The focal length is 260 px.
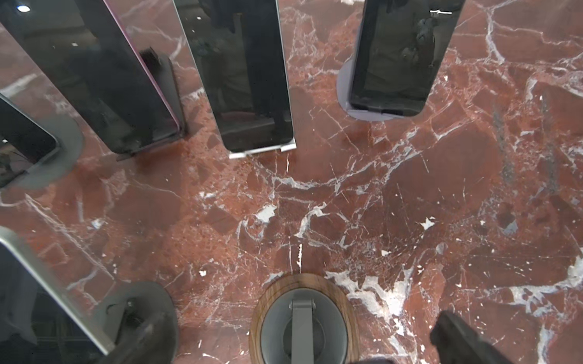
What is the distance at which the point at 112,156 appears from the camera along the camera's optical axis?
0.987 ft

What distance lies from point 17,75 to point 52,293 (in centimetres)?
35.8

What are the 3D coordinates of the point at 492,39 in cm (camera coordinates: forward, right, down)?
(30.9, 24.8, -16.5)

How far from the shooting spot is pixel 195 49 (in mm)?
202

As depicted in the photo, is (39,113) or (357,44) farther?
(39,113)

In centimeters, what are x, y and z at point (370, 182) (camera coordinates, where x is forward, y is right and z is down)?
(26.8, 8.1, 0.0)

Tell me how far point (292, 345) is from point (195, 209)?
15.3cm

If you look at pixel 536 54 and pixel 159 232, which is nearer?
pixel 159 232

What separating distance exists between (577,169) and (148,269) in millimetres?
434

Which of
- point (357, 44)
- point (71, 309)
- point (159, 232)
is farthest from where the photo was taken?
point (159, 232)

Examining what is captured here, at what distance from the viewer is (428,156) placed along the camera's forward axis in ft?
0.89

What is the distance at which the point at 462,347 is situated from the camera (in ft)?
0.26

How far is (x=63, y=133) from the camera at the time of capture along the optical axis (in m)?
0.32

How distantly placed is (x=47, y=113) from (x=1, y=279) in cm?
27.2

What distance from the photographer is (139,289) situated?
10.00 inches

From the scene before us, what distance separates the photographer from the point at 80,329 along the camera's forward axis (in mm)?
156

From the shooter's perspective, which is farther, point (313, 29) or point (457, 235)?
point (313, 29)

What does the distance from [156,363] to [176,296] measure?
0.18m

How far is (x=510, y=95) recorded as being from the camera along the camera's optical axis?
11.20 inches

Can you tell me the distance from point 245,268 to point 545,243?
279 millimetres

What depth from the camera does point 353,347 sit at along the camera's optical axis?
0.739ft

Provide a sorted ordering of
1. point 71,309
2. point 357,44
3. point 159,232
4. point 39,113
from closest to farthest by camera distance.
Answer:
1. point 71,309
2. point 357,44
3. point 159,232
4. point 39,113

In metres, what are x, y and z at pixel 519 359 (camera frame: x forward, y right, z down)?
(0.213, 0.187, 0.135)
